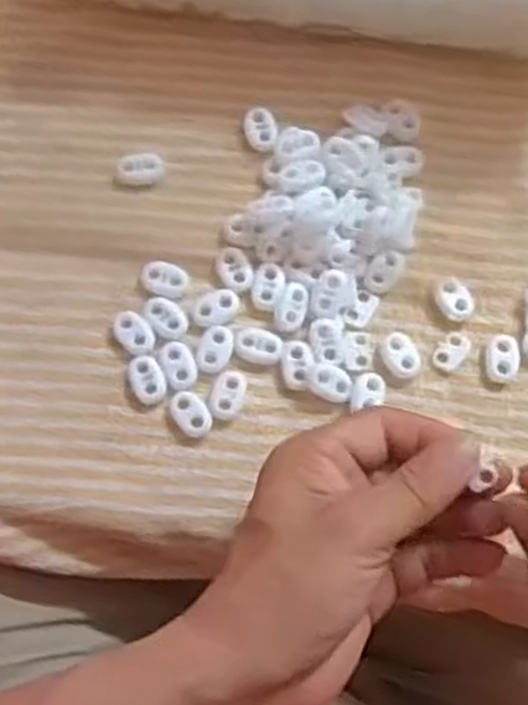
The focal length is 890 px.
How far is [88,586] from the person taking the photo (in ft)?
1.381

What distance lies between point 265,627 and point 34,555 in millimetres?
147

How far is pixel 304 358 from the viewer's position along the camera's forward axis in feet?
1.326

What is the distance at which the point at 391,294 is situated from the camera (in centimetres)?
41.8

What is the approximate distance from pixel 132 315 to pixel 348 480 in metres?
0.130

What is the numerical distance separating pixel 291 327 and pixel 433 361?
0.218ft

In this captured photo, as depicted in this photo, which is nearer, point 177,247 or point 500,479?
point 500,479

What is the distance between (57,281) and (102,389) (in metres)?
0.056

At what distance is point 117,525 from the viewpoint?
391 mm

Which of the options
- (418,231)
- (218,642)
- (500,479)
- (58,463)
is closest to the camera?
(218,642)

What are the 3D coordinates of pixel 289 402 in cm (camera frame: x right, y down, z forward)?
(1.2, 2.3, 40.5)

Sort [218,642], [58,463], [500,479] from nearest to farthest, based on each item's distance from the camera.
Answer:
[218,642] < [500,479] < [58,463]

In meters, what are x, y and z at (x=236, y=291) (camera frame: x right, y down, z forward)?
(-0.013, -0.027, 0.414)

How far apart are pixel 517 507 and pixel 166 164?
0.229 m

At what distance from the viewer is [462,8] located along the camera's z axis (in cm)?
40.7

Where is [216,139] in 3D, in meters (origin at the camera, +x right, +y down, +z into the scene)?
(-0.023, -0.102, 0.441)

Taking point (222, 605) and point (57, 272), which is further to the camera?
point (57, 272)

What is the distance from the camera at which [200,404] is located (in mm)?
398

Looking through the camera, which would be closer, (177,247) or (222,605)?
(222,605)

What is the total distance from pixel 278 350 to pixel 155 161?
0.110 meters

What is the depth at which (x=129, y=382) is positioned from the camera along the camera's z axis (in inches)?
15.72

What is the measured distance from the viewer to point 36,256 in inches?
16.50

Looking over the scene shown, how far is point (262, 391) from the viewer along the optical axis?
0.405m
